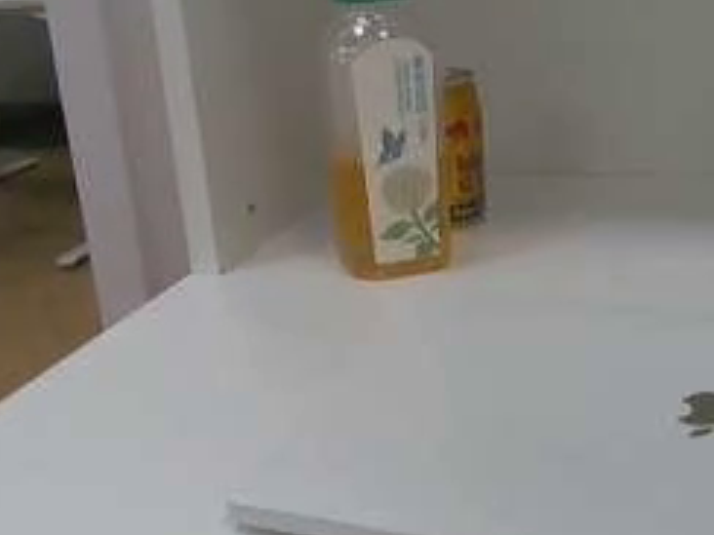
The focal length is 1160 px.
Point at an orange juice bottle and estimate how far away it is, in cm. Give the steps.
Position in the image: (381, 68)
Opposite edges: (328, 83), (436, 77)
Span in pixels = √((436 - 328)² + (83 - 77)²) = 108 px
Real span ≈ 5.6 cm
Distance from the camera = focal length · real span / span in pixels = 1160 · 5.6 / 108 = 60.1 cm
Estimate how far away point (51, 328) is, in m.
2.790
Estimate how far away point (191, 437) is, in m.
0.470
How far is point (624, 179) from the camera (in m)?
0.790
